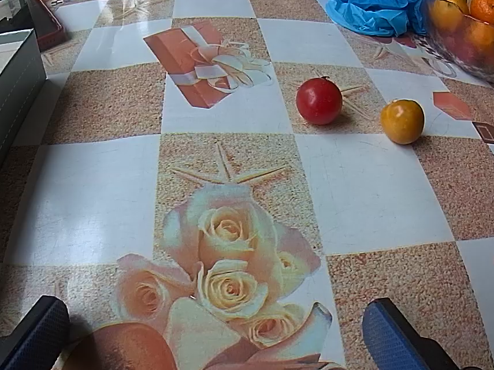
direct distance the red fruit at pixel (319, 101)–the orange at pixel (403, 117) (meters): 0.04
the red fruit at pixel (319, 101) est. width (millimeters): 22
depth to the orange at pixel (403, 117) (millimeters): 151
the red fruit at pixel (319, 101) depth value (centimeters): 16
